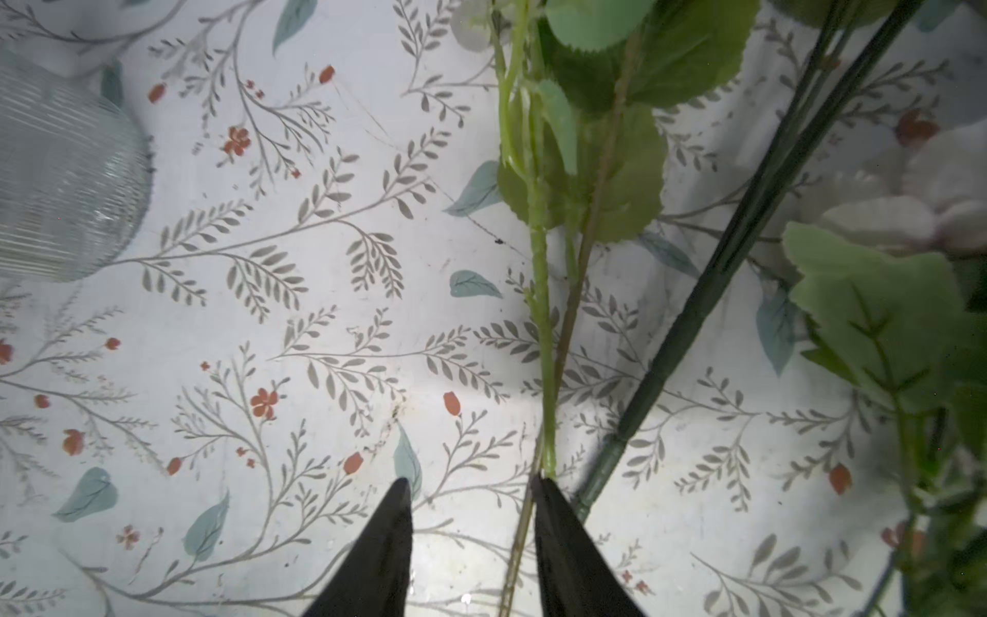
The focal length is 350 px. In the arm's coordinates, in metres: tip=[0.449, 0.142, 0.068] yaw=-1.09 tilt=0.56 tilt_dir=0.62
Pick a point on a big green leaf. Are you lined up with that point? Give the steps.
Big green leaf: pixel (882, 303)
Where the gripper would land: (482, 438)
Gap right in the picture ≈ 0.124 m
Gap up in the picture ≈ 0.049 m
Picture right, in the arm's axes = (cos(yaw), sin(yaw)) = (cos(-1.09), sin(-1.09)) = (0.462, -0.887)
Picture up, in the arm's axes = (-sin(yaw), cos(yaw)) = (0.887, 0.462)
Move = gap right × picture right + gap up × picture up = 0.124 × (0.462, -0.887) + 0.049 × (0.887, 0.462) = (0.101, -0.087) m
Goal = tip + move = (0.449, 0.142) + (0.101, -0.087) = (0.550, 0.055) m
Distance to move = √(0.101² + (-0.087)²) = 0.133 m
Lined up (within 0.02 m)? 0.133 ≥ 0.02, so no
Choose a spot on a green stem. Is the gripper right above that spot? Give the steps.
Green stem: pixel (656, 378)
Where the gripper would land: (482, 438)
Gap right in the picture ≈ 0.065 m
Gap up in the picture ≈ 0.026 m
Picture right, in the arm's axes = (cos(yaw), sin(yaw)) = (cos(-1.09), sin(-1.09)) = (0.462, -0.887)
Picture up, in the arm's axes = (-sin(yaw), cos(yaw)) = (0.887, 0.462)
Move = gap right × picture right + gap up × picture up = 0.065 × (0.462, -0.887) + 0.026 × (0.887, 0.462) = (0.053, -0.046) m
Goal = tip + move = (0.449, 0.142) + (0.053, -0.046) = (0.502, 0.096) m
Distance to move = √(0.053² + (-0.046)²) = 0.070 m
Lined up (within 0.02 m)? 0.070 ≥ 0.02, so no
